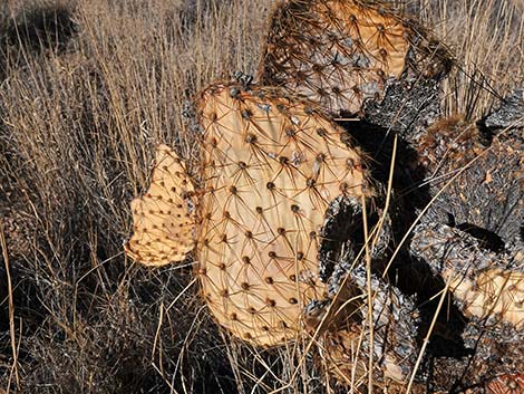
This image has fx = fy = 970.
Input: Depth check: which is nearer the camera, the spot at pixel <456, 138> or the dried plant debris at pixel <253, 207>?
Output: The dried plant debris at pixel <253, 207>
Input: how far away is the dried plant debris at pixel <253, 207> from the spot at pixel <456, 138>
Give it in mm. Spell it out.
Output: Two hundred sixty-two millimetres
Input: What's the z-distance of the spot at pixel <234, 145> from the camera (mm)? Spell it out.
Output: Eight hundred seventy-three millimetres
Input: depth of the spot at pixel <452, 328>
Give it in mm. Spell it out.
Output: Nine hundred twenty millimetres
